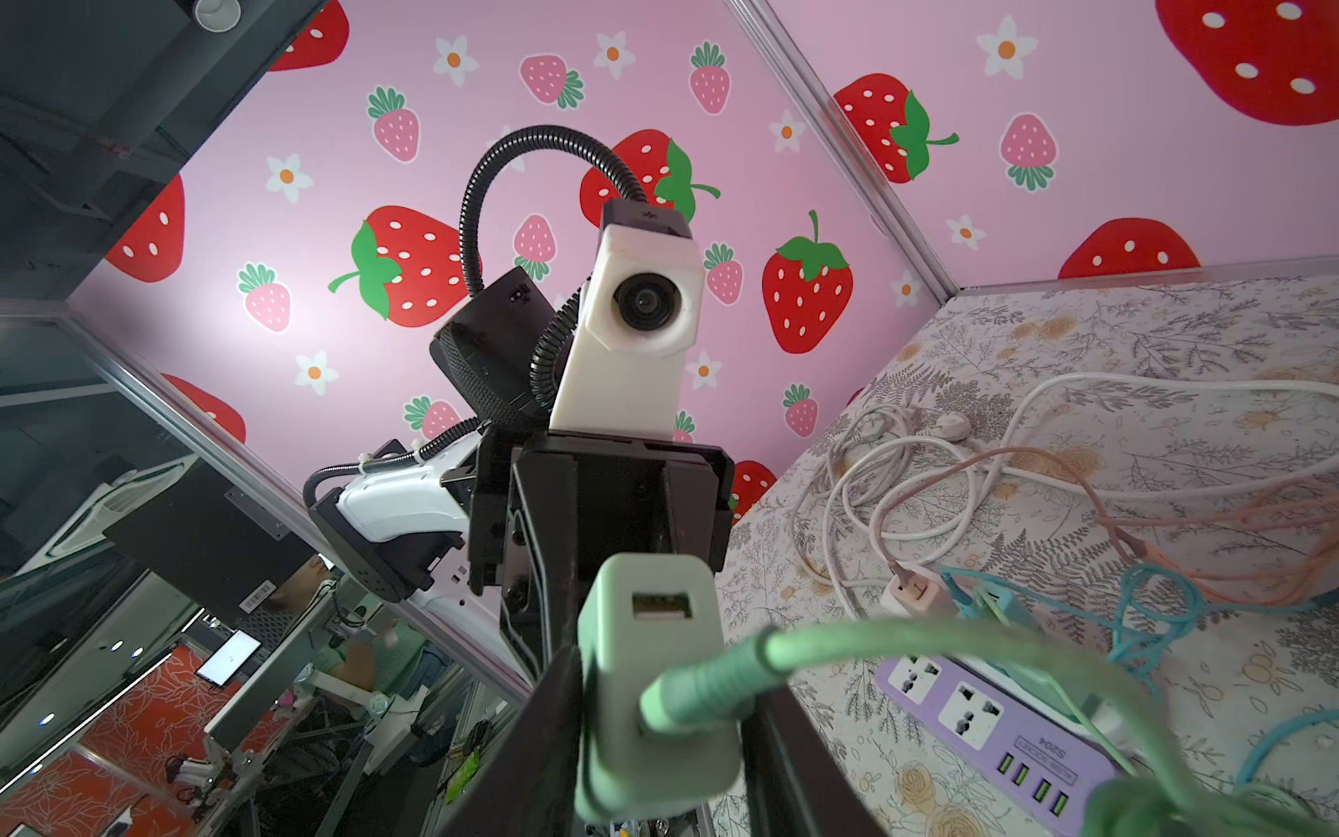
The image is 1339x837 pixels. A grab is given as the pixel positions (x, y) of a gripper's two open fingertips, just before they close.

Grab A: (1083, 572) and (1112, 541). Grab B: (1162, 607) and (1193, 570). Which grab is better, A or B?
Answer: B

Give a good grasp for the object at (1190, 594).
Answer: [[1155, 612], [1181, 557]]

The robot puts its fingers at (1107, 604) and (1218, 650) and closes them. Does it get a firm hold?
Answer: Yes

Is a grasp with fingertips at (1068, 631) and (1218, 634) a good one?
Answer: No

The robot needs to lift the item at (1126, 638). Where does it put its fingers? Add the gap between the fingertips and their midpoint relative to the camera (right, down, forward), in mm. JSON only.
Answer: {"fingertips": [[1140, 591], [1156, 691]], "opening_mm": 67, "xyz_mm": [325, 144, 313]}

